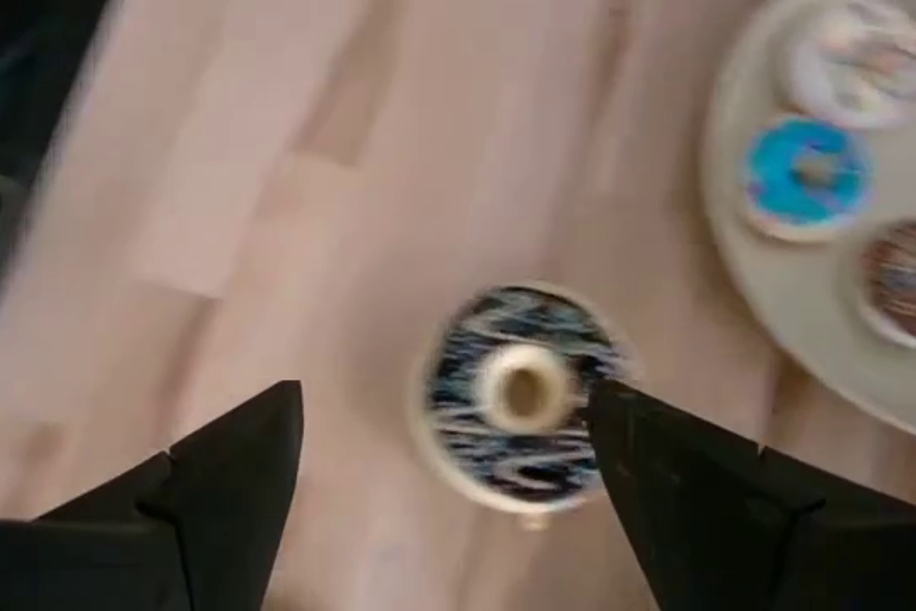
jaw tip to the tan plate near column 850, row 323 distance (inches)	7.6
the chocolate-iced donut near column 518, row 399 offset from gripper (L/R) (inches)	right: 1.2
end effector to the chocolate-iced donut near column 518, row 399 axial (inches)	2.9
